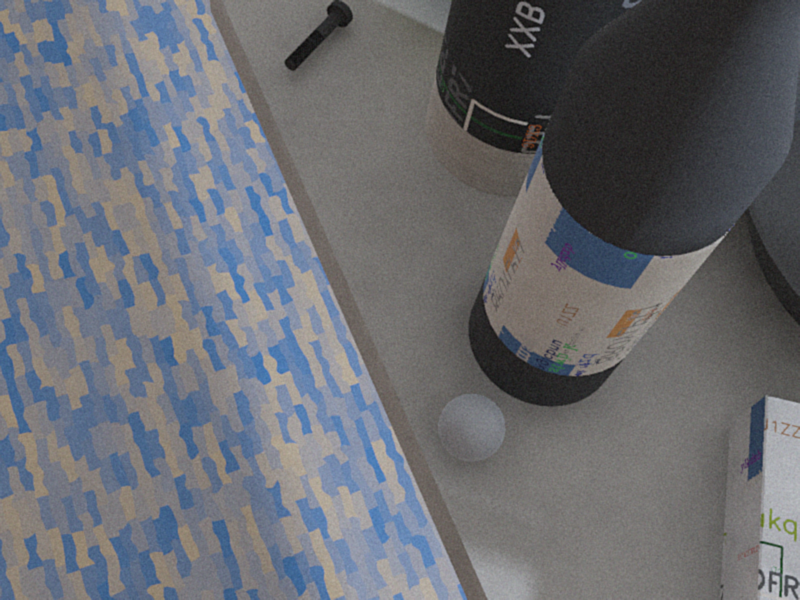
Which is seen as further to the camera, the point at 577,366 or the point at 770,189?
the point at 770,189

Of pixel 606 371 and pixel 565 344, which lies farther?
pixel 606 371

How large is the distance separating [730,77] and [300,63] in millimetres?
307

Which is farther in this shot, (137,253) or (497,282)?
(137,253)

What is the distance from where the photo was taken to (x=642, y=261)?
33.6cm

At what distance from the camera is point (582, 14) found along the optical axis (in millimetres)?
395

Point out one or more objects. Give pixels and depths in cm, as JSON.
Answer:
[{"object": "bolt", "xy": [333, 20], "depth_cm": 54.4}]

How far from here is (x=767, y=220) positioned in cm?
52.5

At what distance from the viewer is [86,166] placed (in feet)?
4.59

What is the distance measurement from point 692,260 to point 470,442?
0.442ft

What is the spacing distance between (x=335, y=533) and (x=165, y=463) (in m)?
0.23

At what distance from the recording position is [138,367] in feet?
4.17

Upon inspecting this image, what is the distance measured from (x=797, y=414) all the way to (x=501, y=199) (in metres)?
0.18

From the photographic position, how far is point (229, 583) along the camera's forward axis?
1162 millimetres

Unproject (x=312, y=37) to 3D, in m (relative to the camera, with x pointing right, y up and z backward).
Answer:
(-0.049, 0.146, -0.537)

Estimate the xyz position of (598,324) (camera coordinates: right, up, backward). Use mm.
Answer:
(79, -10, -383)

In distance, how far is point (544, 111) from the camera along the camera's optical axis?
0.45 m

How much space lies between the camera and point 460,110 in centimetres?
47.7
